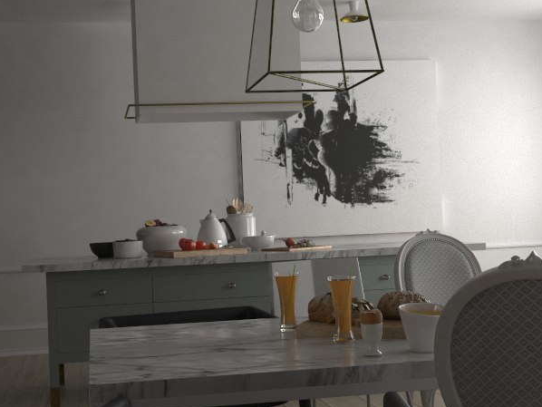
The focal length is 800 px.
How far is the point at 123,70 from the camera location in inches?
229

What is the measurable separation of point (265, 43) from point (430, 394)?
1.37 metres

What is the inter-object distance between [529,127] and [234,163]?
2390 millimetres

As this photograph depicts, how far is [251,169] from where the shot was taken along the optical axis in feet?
19.6

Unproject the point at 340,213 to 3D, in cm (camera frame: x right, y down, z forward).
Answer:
(52, 7, 610)

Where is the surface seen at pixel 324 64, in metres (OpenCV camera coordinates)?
(0.40, -1.05, 6.10)

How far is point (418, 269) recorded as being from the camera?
316 centimetres

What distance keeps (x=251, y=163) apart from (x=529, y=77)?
7.74 ft

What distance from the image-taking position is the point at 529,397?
4.64 feet

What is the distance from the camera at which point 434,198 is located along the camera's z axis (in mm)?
6272

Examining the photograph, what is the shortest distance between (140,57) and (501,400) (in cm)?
323

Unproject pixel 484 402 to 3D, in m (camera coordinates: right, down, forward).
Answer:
(0.38, 0.35, 1.46)

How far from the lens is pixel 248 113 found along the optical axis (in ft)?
15.7

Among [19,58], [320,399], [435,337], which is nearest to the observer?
[435,337]

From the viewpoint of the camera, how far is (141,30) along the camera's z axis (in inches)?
168

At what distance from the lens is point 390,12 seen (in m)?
5.99

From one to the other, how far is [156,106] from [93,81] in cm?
167

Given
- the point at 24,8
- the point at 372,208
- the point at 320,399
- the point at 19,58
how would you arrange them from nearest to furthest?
the point at 320,399
the point at 24,8
the point at 19,58
the point at 372,208

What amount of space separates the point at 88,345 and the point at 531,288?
2.92 meters

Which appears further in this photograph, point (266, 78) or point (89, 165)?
point (89, 165)

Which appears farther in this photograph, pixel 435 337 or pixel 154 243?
pixel 154 243

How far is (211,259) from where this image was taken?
3.95 m

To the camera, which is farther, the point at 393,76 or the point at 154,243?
the point at 393,76
